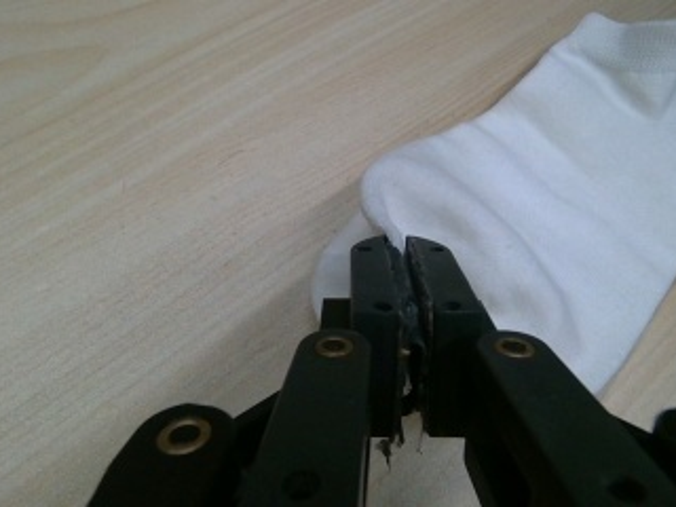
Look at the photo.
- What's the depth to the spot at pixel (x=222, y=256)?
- Estimated at 128 millimeters.
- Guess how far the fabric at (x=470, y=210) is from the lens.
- Depth: 114 millimeters.
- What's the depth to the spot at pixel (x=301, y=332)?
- It's roughly 122 millimeters from the lens.
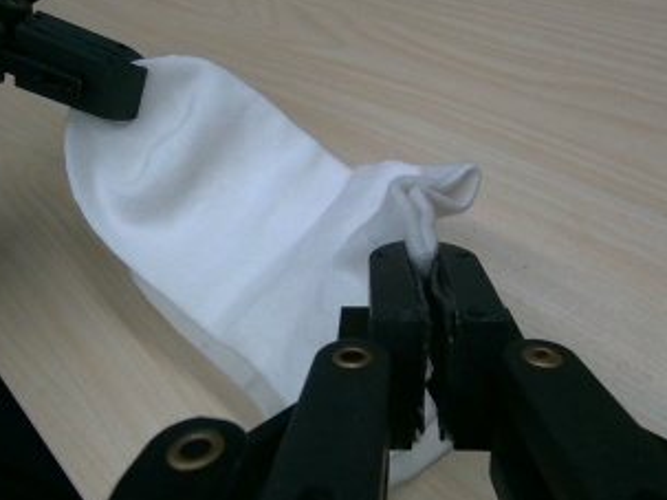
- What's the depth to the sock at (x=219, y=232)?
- Estimated at 160 millimeters.
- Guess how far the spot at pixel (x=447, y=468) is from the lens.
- Depth: 148 millimeters.
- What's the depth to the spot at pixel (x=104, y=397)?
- It's roughly 196 millimeters from the lens.
